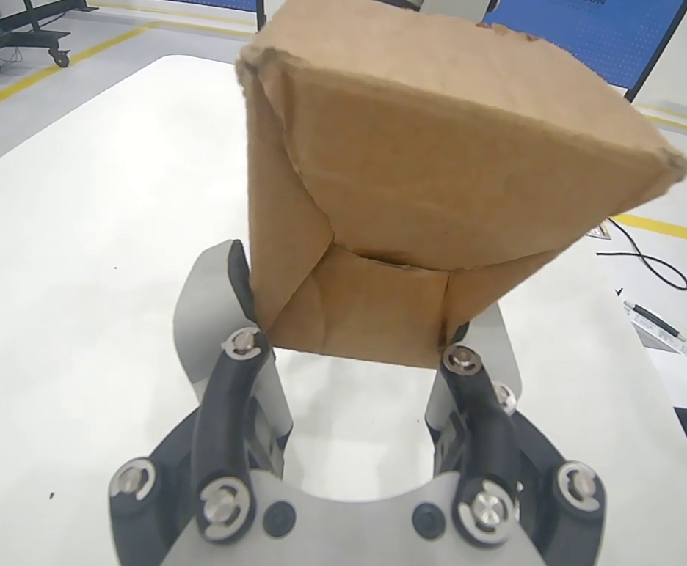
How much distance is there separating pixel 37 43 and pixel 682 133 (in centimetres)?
432.1

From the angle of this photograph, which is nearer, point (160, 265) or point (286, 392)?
point (286, 392)

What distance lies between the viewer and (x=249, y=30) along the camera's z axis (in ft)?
8.655

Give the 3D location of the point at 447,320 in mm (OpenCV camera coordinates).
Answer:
(29, 11, 97)

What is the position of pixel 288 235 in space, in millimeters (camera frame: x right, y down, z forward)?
(-12, -10, 77)

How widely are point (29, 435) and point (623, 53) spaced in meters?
3.583

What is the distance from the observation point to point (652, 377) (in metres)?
0.258

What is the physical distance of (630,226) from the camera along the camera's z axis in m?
1.518

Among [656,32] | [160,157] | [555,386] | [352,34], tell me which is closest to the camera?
[352,34]

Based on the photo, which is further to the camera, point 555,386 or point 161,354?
point 555,386

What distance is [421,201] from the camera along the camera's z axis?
0.216ft

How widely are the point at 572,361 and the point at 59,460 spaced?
0.325 m

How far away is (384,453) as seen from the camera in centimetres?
19.4

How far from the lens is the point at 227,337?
0.086 m

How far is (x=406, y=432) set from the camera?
0.666ft

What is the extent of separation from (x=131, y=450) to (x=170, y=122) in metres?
0.357

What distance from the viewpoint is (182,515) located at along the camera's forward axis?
0.234 ft
